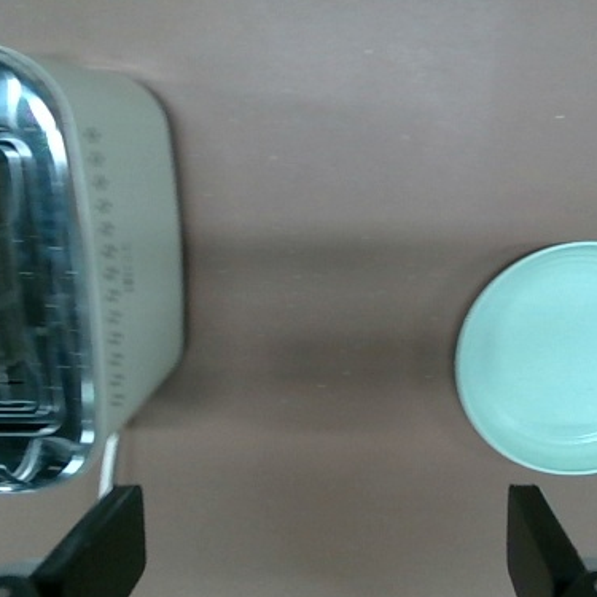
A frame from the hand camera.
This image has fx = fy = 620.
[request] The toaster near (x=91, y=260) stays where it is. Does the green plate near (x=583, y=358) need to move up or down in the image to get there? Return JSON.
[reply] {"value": "up"}
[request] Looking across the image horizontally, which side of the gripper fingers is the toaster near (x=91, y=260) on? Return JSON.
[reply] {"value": "left"}
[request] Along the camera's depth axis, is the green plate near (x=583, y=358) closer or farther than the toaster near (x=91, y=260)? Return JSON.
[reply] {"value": "farther"}
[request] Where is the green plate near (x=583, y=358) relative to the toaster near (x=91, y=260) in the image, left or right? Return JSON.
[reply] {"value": "right"}
